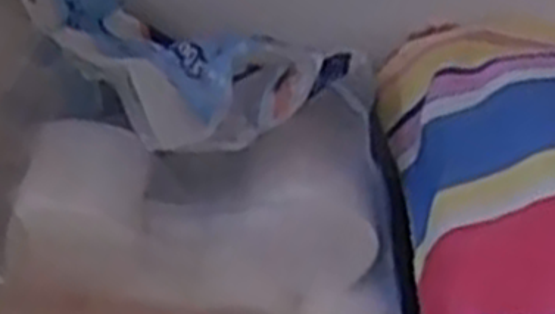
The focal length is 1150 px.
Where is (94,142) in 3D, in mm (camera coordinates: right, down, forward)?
(-158, -13, 992)

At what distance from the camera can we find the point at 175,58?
2.958ft

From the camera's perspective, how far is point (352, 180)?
979 millimetres

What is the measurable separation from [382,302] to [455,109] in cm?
17.0

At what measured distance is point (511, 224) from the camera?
858 mm

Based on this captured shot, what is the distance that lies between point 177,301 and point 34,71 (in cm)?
25.4

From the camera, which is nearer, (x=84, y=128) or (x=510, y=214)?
(x=510, y=214)

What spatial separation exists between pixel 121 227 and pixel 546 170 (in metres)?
0.327

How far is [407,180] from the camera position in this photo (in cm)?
99.5

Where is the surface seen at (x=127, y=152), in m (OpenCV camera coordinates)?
(-0.131, -0.004, 1.005)

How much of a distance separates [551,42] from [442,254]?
28.1 centimetres

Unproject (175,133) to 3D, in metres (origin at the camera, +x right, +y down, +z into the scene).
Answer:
(-0.076, -0.018, 0.866)

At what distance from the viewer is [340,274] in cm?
95.2

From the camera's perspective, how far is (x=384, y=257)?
3.148 ft

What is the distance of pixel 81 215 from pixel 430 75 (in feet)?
1.104

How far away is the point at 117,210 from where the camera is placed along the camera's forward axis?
918 mm

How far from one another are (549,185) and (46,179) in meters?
0.387

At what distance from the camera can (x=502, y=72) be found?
3.212ft

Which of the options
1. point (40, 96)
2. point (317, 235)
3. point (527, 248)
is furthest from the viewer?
point (40, 96)

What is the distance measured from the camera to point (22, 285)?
960 millimetres

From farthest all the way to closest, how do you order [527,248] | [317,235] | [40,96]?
[40,96] > [317,235] > [527,248]

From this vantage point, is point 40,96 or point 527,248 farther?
point 40,96

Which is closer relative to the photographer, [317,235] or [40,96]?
[317,235]
